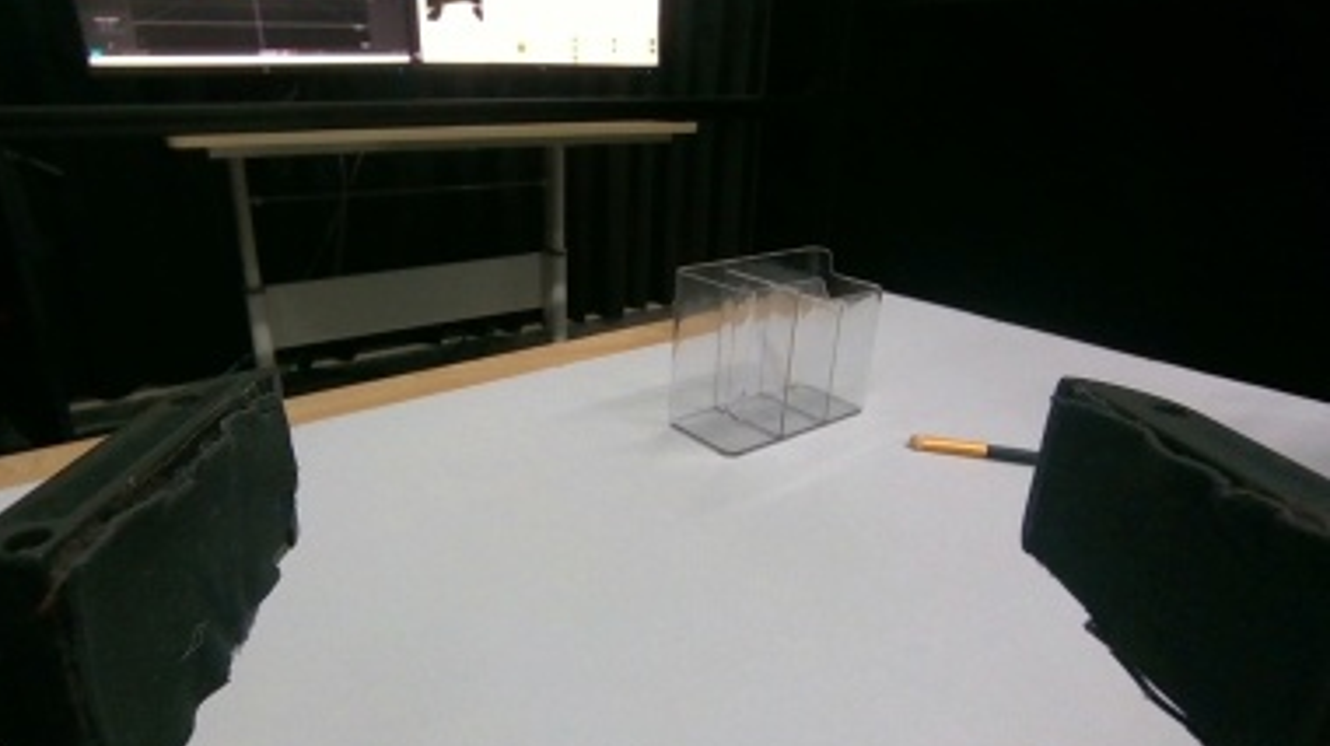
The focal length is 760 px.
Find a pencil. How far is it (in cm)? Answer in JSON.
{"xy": [971, 446], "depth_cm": 45.4}
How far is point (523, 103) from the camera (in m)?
1.26
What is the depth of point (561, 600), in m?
0.32
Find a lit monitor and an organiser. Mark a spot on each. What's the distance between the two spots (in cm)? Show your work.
Lit monitor: at (376, 8), depth: about 157.1 cm
Organiser: at (775, 348), depth: about 44.0 cm
Difference across the image: about 92.7 cm
Depth difference = 157.1 - 44.0 = 113.1 cm
Total distance = sqrt(difference across the image^2 + depth difference^2) = sqrt(92.7^2 + 113.1^2) = 146.2 cm
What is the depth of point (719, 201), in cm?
282.0
